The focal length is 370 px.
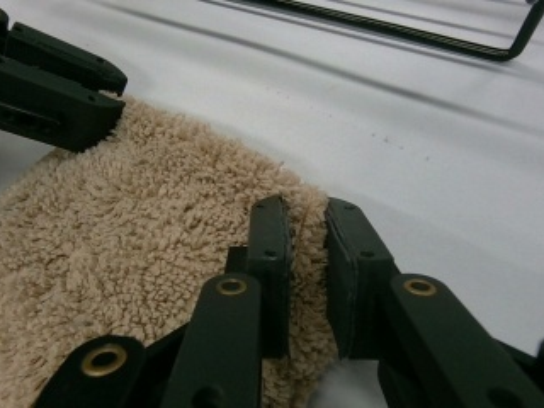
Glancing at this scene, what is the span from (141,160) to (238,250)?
50 millimetres

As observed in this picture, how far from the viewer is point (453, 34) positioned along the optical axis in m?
0.147

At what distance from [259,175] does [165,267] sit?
0.034 m

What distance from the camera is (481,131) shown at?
0.408ft

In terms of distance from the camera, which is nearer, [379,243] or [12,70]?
[379,243]

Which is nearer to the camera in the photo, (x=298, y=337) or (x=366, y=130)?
(x=298, y=337)

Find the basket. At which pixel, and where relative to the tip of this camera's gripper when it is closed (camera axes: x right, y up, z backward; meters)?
(420,33), offset (0.052, 0.075, -0.035)

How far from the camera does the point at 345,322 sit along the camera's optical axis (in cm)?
7.3

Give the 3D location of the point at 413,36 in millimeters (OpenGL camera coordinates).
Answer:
(57, 68, -149)

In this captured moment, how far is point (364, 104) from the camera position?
138 millimetres

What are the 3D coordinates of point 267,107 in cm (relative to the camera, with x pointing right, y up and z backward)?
(-0.2, 3.8, -14.6)

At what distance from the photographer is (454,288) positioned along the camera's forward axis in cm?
10.3

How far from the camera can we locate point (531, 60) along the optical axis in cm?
13.4

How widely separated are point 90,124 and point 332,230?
84 mm

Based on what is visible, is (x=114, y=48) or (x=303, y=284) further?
(x=114, y=48)

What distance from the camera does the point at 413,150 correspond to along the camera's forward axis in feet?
0.413

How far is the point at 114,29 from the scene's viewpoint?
18.9cm

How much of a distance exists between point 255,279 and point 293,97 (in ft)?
0.315
